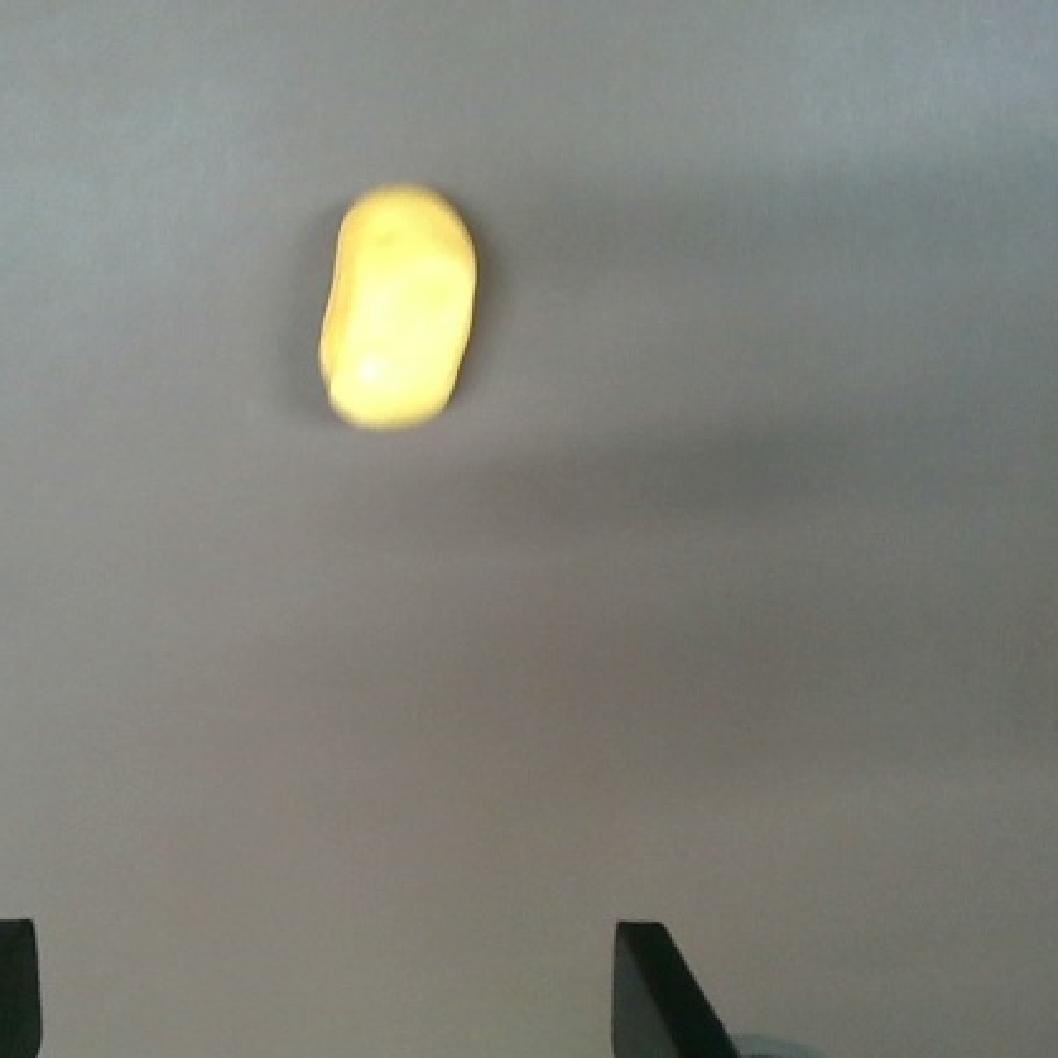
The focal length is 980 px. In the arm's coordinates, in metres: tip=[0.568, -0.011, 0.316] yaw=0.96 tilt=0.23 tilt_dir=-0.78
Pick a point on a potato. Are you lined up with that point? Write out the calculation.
Potato: at (397, 306)
Where the gripper would land: (390, 548)
Error right in the picture ≈ 0.006 m
Error up in the picture ≈ 0.108 m
Picture right, in the arm's axes = (cos(yaw), sin(yaw)) = (cos(0.96), sin(0.96)) = (0.574, 0.819)
Picture up, in the arm's axes = (-sin(yaw), cos(yaw)) = (-0.819, 0.574)
Move = error right · picture right + error up · picture up = 0.006 · (0.574, 0.819) + 0.108 · (-0.819, 0.574) = (-0.085, 0.067) m
Goal = tip + move = (0.568, -0.011) + (-0.085, 0.067) = (0.483, 0.056) m
Length of the move = √((-0.085)² + 0.067²) = 0.108 m
Lined up (within 0.02 m)? 0.108 ≥ 0.02, so no
